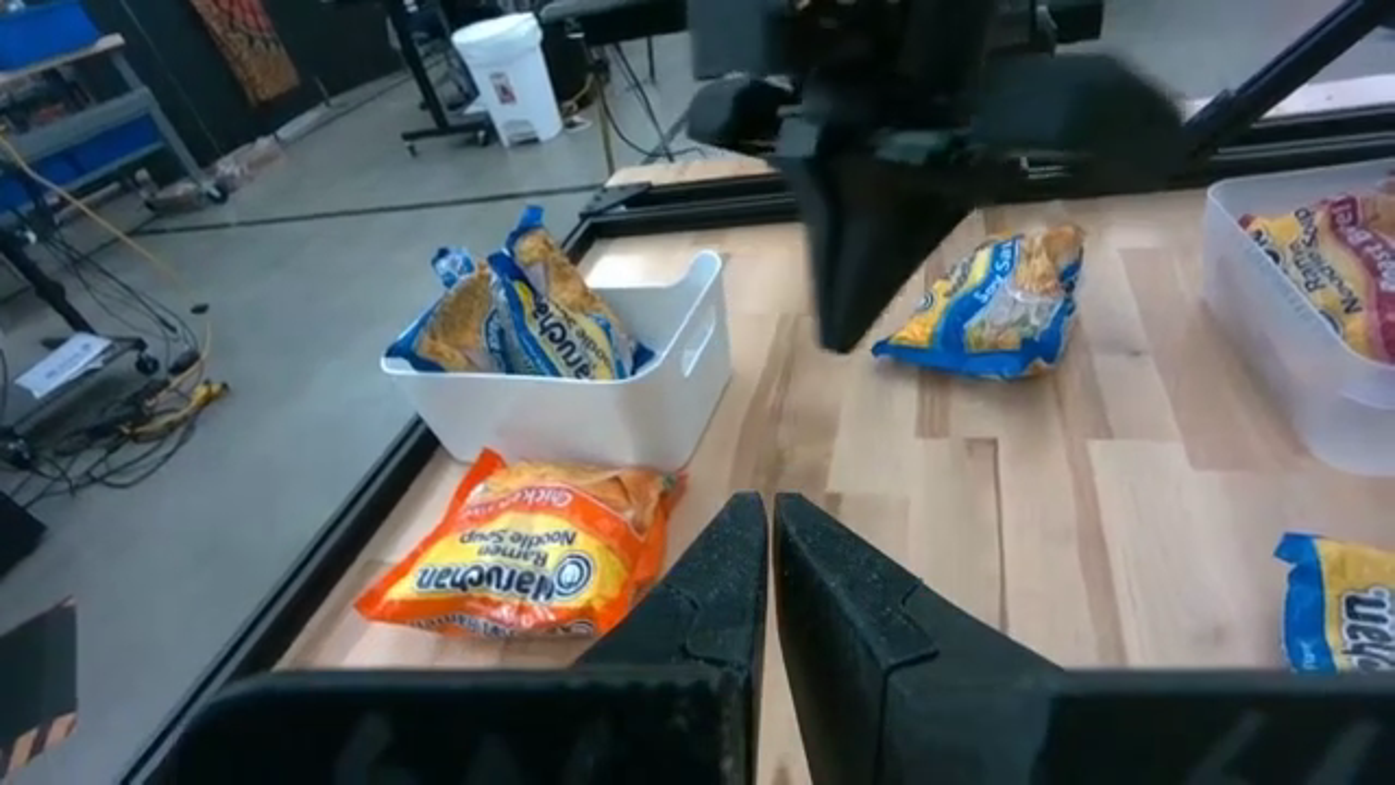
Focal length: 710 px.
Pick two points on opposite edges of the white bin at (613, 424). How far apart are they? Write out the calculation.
Physical size ≈ 18.9 cm
Edges: (444, 442), (729, 346)
Apparent size = √((729 - 444)² + (442 - 346)²) = 301 px
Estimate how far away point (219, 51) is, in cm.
456.9
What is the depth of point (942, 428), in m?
0.397
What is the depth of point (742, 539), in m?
0.086
